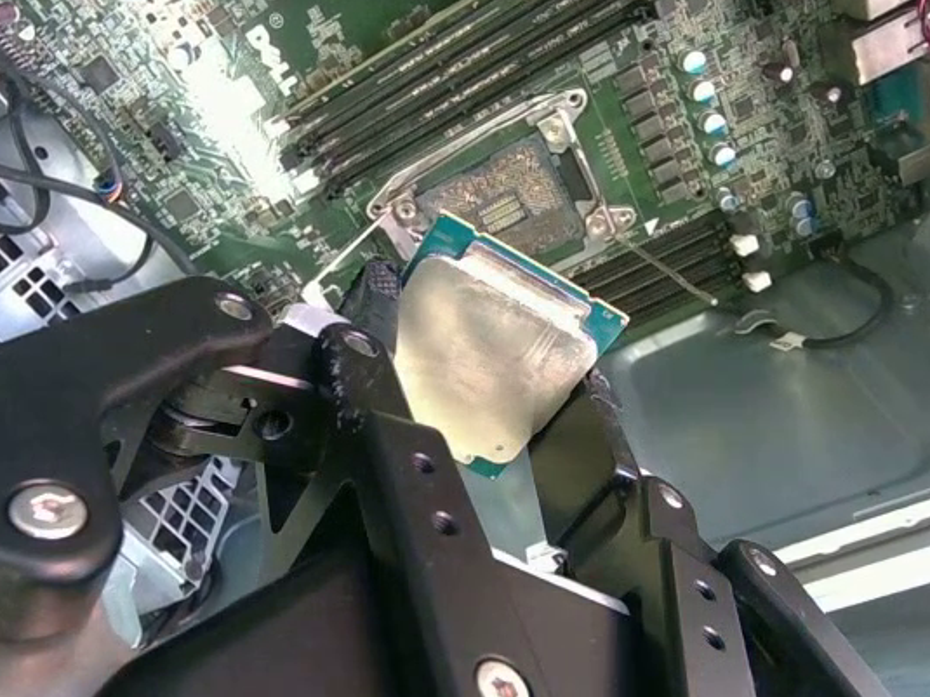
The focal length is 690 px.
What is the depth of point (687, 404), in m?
0.297
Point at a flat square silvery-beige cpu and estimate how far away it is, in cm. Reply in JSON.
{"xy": [489, 353], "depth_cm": 13.6}
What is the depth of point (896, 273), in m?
0.283
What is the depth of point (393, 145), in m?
0.284
